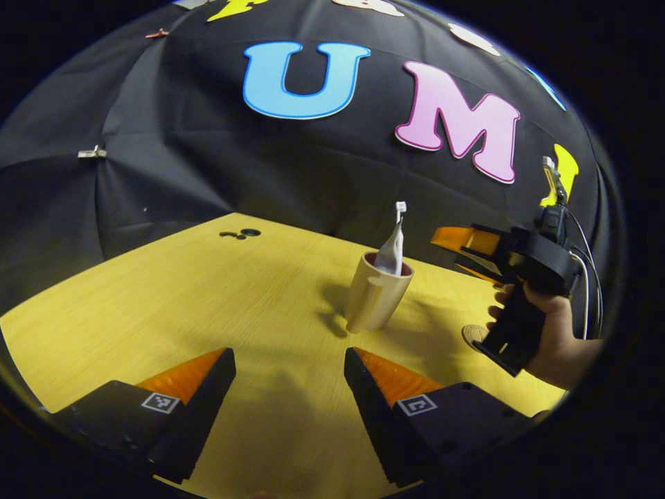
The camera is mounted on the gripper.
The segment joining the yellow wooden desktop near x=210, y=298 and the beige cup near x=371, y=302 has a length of 21.3 centimeters.
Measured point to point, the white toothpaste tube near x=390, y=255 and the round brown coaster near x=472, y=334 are 24.7 centimeters apart.
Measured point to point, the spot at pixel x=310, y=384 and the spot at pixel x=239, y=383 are 7.1 centimeters apart.
